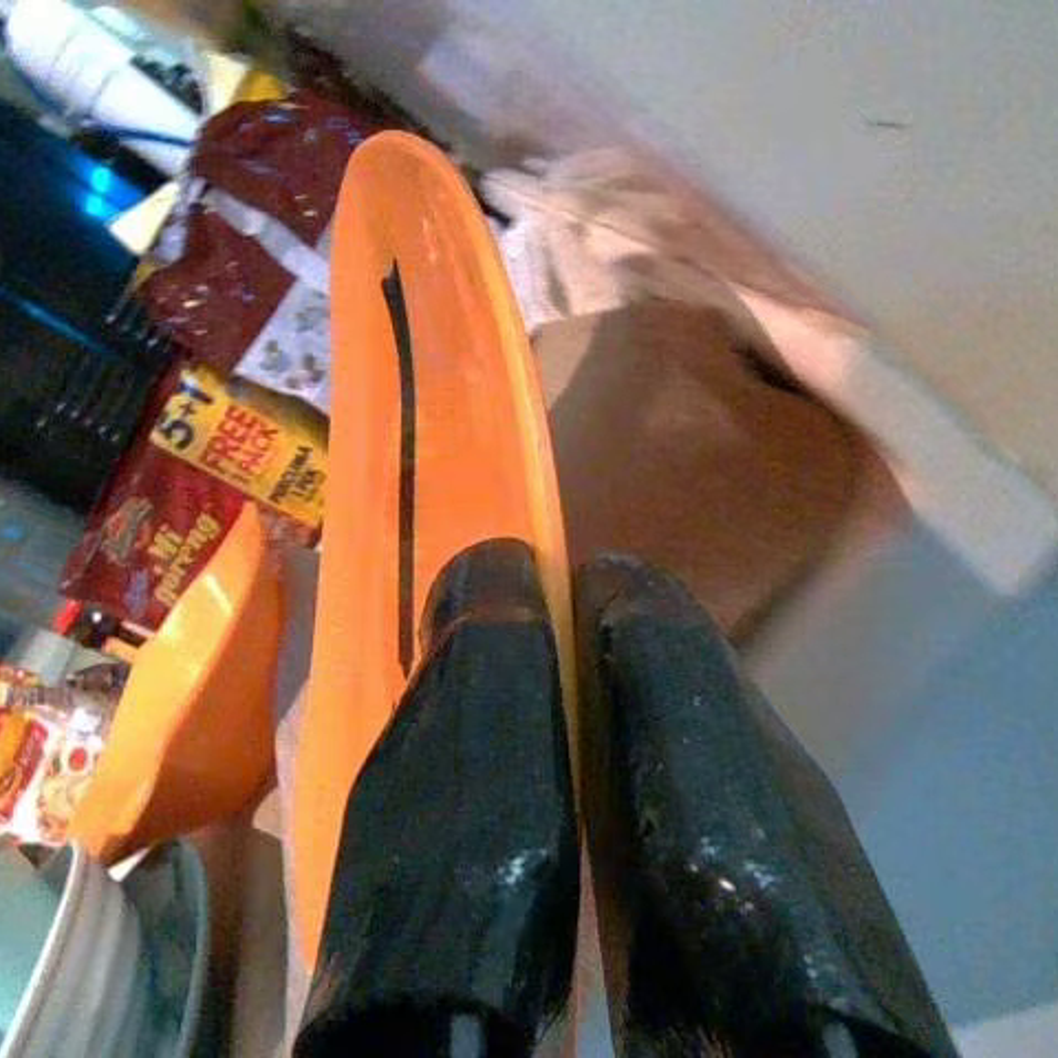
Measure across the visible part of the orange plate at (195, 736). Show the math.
Physical size: about 13.2 cm
Opposite edges: (156, 841), (266, 550)
Size in the image = sqrt((266 - 156)^2 + (841 - 550)^2) = 311 px
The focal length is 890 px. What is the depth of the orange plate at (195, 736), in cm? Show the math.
Distance = focal length * physical size / size in the image = 890 * 13.2 / 311 = 37.8 cm
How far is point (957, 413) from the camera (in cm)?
16.6
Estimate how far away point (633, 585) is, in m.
0.08
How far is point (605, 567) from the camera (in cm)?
8.8
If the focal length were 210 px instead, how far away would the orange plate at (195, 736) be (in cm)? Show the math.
Distance = focal length * physical size / size in the image = 210 * 13.2 / 311 = 8.9 cm
